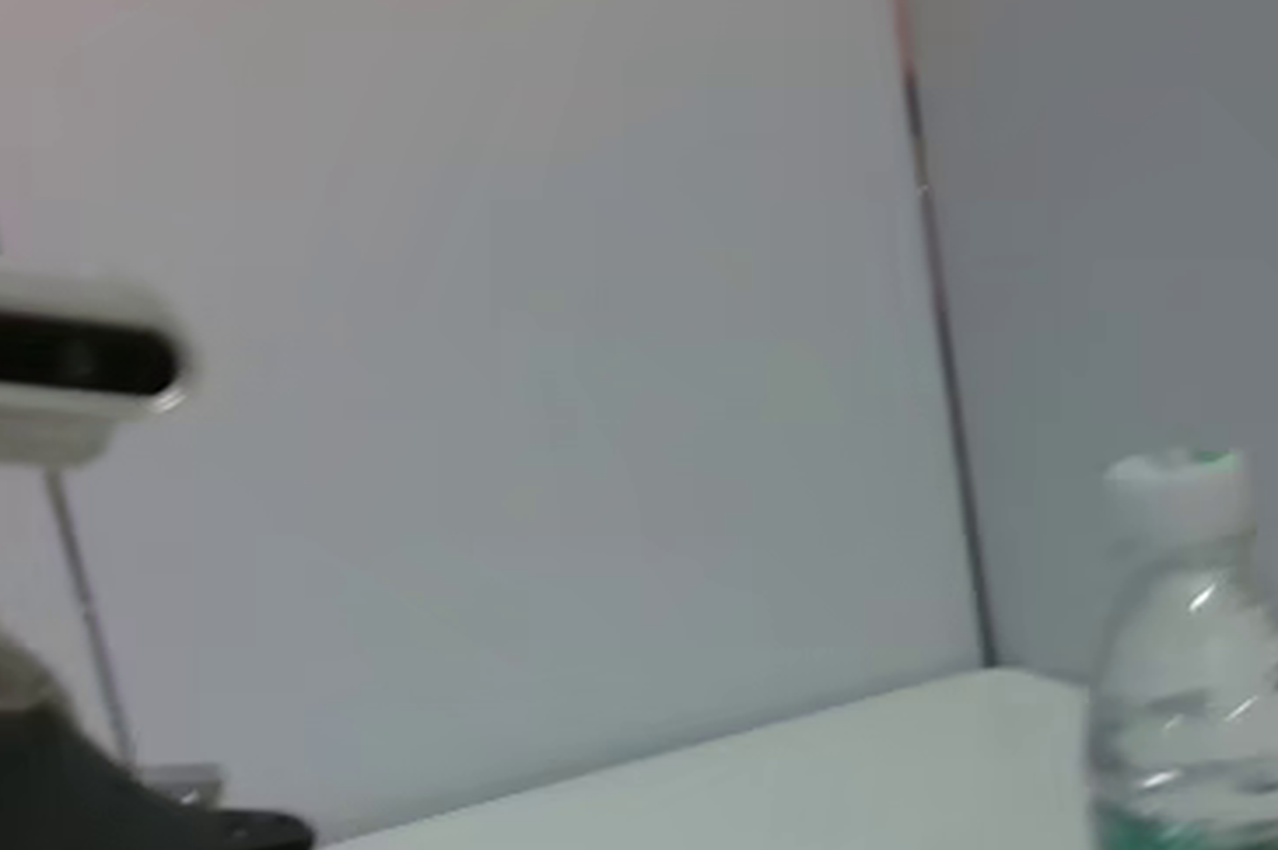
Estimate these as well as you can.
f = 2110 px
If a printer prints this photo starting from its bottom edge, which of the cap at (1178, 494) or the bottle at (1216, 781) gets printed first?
the bottle
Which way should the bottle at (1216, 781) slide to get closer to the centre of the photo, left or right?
left
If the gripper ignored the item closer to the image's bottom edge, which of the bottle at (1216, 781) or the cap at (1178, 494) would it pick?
the cap
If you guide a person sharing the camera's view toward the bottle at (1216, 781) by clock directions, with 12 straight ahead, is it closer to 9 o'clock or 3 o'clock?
3 o'clock
